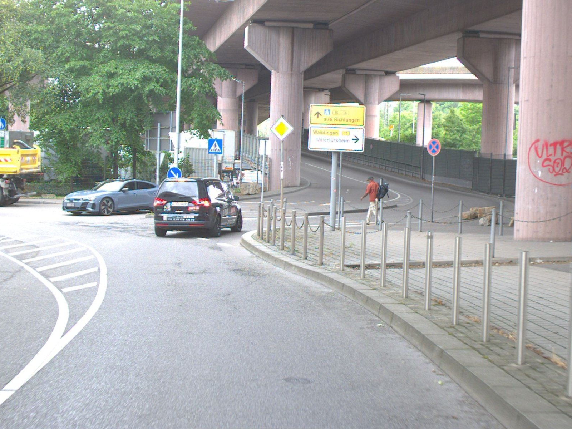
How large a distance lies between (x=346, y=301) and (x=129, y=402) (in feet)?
27.7

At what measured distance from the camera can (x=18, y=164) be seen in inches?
2111

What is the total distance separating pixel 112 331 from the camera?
13.2 metres

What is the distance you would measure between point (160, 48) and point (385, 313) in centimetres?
4759

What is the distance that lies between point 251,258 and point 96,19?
37.9 metres

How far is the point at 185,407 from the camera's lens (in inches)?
345

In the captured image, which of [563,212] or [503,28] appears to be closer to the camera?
[563,212]

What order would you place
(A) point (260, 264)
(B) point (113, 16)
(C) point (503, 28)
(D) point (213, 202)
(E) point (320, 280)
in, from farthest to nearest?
(C) point (503, 28) → (B) point (113, 16) → (D) point (213, 202) → (A) point (260, 264) → (E) point (320, 280)

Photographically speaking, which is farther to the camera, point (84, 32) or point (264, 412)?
point (84, 32)

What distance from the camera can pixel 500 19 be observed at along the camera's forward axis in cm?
7218

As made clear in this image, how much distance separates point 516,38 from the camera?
3025 inches

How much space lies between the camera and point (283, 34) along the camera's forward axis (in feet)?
247

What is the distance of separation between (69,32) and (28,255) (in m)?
40.2

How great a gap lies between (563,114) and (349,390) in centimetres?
1961

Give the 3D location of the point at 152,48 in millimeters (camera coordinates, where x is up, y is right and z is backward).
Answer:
(9184, -7465, -68268)

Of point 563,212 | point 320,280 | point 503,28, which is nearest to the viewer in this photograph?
point 320,280

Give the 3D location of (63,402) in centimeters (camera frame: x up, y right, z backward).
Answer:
(-135, -160, -882)

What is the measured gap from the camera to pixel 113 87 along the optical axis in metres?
59.7

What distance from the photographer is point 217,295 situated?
17.7 meters

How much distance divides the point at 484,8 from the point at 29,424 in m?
69.7

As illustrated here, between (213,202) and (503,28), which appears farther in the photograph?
(503,28)

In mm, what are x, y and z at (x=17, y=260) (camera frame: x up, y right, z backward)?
(-910, -5402, -24552)

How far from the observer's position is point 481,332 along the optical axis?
40.2 feet
